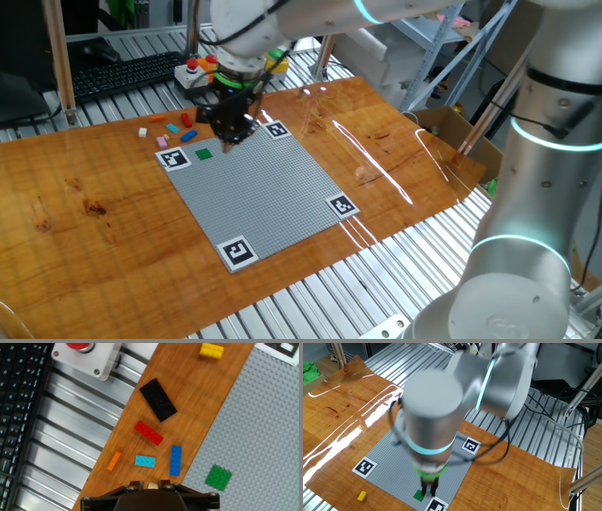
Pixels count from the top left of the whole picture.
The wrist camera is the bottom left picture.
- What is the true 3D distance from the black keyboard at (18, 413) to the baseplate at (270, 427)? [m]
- 0.390 meters
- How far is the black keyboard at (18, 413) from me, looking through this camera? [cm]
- 32.4 centimeters
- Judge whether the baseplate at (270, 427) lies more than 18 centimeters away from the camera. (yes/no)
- yes
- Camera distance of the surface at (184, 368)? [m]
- 0.331 meters
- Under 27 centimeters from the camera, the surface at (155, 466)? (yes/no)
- no
